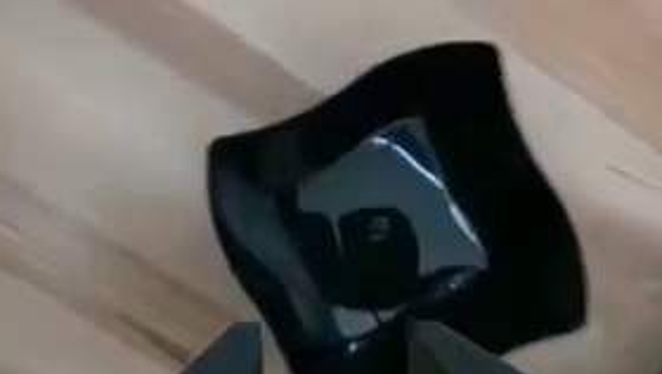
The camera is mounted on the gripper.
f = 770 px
Tell me the distance between the camera and the wavy-edged plate at pixel (403, 237).

24.0 cm

distance from camera to pixel (225, 86)?

23.5 cm

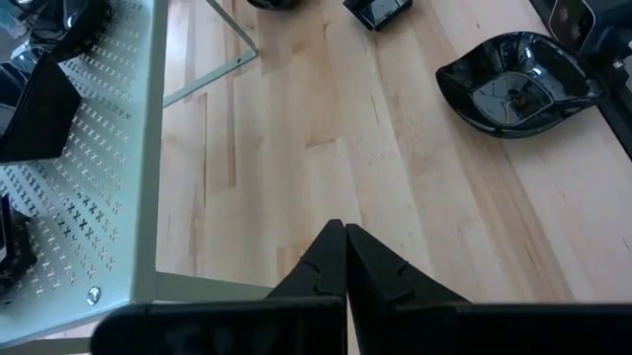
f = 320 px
Tell me the distance between the camera and pixel (333, 214).

28.7 cm

distance from camera to the leaf-shaped plate at pixel (513, 84)?

23.7 cm

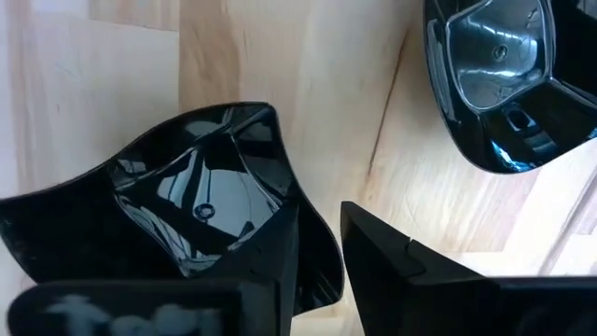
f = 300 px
Tell me the distance between the camera and the black plate at pixel (201, 210).

9.6 cm

distance from camera to pixel (141, 210)?

9.2 cm

